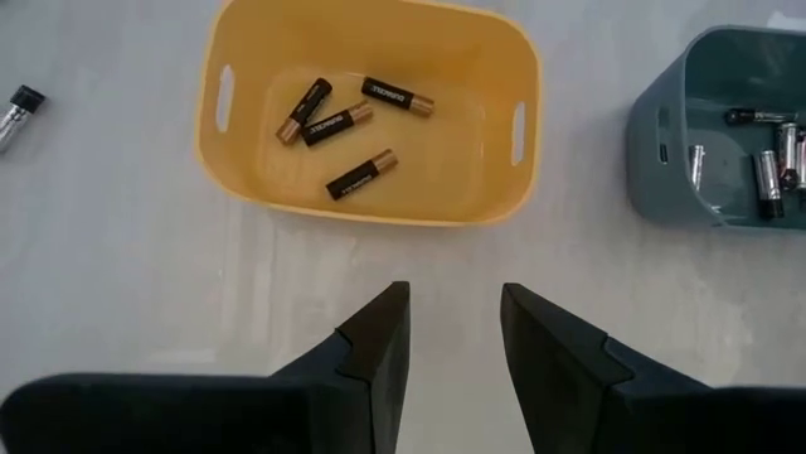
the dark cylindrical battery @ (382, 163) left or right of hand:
left
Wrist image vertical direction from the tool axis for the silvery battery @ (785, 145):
up
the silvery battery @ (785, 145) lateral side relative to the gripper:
right
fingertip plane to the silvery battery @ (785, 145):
0.168 m
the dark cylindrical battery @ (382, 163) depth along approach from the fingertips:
0.134 m
